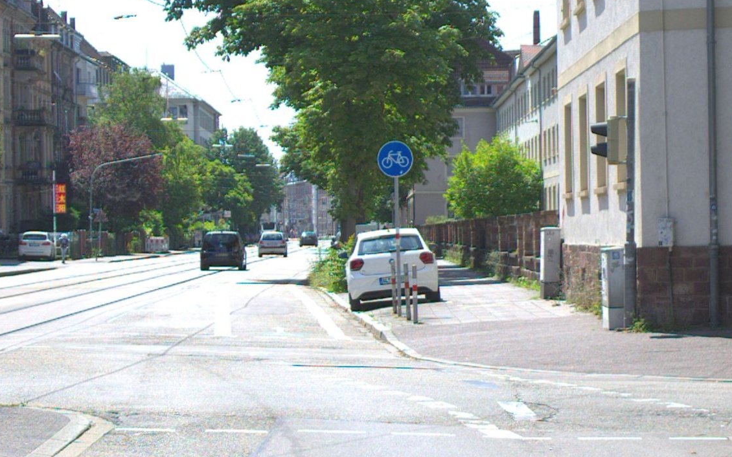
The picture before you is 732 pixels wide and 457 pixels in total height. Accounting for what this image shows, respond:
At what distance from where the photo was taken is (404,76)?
5659 centimetres

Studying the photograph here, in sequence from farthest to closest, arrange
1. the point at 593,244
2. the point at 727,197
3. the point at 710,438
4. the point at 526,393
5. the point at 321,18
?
the point at 321,18 → the point at 593,244 → the point at 727,197 → the point at 526,393 → the point at 710,438

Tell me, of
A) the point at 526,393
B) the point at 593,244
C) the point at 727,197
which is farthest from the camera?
the point at 593,244

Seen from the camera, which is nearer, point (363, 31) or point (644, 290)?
point (644, 290)

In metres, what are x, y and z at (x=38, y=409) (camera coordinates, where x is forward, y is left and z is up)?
(17.96, 2.66, -1.46)

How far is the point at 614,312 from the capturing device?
110ft

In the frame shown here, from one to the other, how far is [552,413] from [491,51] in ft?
167

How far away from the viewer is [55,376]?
74.8ft

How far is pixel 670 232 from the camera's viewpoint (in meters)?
28.8

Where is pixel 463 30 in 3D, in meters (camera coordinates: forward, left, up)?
(65.36, -2.87, 5.79)

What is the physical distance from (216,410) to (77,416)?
144cm

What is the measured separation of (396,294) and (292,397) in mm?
21201

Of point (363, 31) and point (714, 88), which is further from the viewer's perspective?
point (363, 31)

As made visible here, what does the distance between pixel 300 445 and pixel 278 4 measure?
158 feet

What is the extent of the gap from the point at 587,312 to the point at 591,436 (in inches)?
713

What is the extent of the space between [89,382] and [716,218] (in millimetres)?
10048

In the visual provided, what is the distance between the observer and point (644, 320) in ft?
96.2

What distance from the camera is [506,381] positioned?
75.1 feet

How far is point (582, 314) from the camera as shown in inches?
1372

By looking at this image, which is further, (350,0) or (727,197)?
(350,0)

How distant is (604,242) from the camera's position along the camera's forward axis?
119 ft

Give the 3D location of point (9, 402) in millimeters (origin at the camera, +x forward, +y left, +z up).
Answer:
(18231, 2937, -1425)

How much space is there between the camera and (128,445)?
52.1 feet
